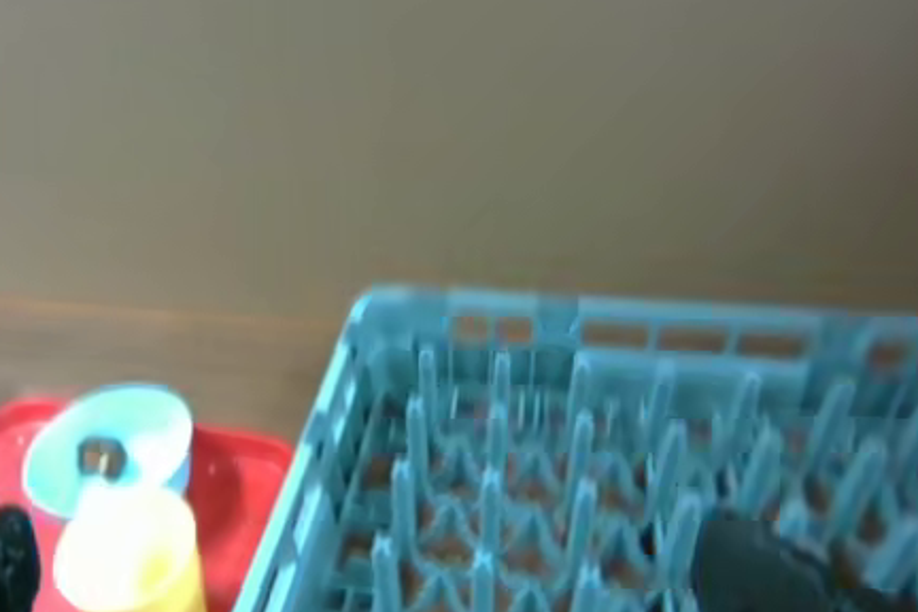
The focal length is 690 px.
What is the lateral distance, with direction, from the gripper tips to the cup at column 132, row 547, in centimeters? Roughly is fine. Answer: Left by 14 centimeters.
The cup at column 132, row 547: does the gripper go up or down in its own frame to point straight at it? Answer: Down.
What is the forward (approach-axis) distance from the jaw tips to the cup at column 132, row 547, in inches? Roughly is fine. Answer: Approx. 9 inches.
